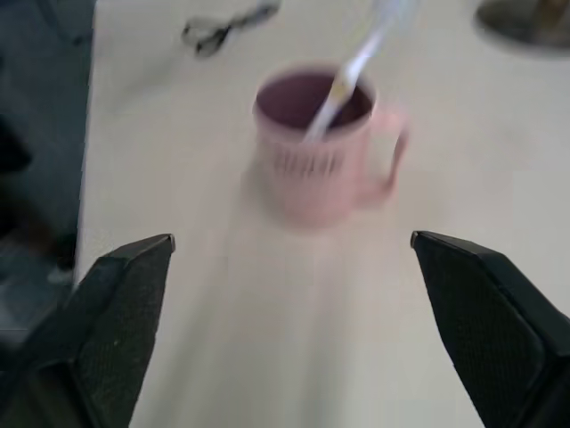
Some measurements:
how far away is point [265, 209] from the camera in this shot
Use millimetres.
About 289 mm from the camera.
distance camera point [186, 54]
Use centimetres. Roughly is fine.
Its depth is about 44 cm.
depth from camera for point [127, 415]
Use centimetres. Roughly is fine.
7 cm.
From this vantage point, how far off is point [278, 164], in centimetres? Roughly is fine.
I'd say 22 cm.
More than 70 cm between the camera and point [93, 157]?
No
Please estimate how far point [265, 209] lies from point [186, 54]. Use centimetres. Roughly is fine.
Around 27 cm.
